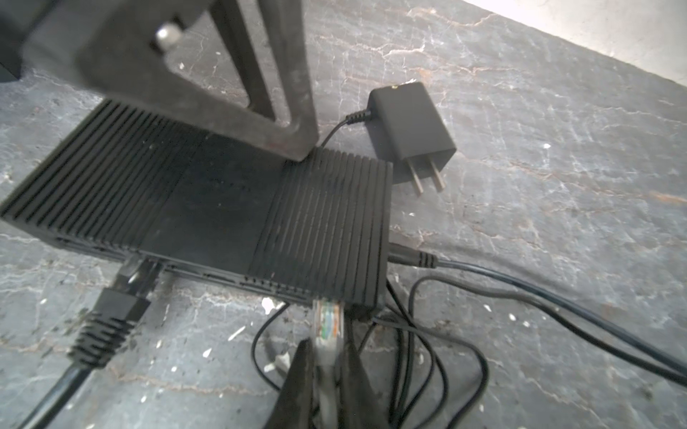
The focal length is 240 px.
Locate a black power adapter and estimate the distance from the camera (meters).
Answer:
(408, 126), 0.133 meters

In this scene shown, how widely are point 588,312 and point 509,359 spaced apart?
0.058 metres

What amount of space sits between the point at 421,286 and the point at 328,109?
0.399ft

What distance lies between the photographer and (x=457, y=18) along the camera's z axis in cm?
24.0

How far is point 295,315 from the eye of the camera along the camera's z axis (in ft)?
0.368

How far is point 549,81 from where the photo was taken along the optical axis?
0.217m

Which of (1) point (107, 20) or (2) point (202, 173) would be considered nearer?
(1) point (107, 20)

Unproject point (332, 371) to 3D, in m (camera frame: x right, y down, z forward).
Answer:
(0.001, 0.050, 0.082)

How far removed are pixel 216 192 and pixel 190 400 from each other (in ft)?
0.257

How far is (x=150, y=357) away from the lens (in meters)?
0.099

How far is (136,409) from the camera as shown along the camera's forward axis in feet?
0.302

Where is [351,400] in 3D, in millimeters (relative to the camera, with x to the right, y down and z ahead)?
(6, 46, 64)

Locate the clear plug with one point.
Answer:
(326, 319)

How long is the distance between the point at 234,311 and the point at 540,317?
0.157m

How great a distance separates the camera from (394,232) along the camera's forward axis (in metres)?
0.136

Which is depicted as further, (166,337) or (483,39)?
(483,39)

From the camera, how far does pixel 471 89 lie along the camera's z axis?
198 mm

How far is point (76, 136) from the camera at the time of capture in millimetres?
100

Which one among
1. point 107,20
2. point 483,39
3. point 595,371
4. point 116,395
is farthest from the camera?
point 483,39
